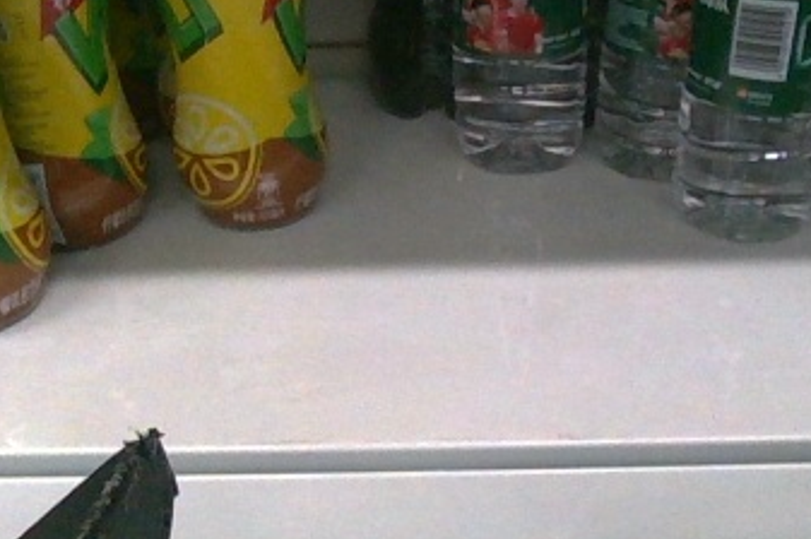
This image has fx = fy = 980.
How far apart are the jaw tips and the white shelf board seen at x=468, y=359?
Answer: approximately 251mm
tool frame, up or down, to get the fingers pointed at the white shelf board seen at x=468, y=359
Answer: down
